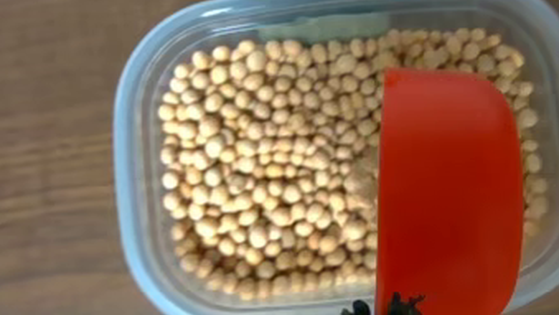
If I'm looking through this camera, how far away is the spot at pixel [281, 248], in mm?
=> 199 millimeters from the camera.
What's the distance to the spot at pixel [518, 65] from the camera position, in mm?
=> 190 millimeters from the camera.
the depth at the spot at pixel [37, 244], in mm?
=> 265 millimeters or so.
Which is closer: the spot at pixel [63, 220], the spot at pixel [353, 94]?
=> The spot at pixel [353, 94] is nearer.
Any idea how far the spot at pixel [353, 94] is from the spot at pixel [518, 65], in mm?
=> ~64 millimeters
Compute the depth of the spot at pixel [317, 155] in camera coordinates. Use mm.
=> It's about 201 millimeters away.
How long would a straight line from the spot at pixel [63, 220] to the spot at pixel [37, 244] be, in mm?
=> Roughly 16 millimeters in a straight line.
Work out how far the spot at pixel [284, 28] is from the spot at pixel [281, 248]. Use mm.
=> 80 millimeters or so.
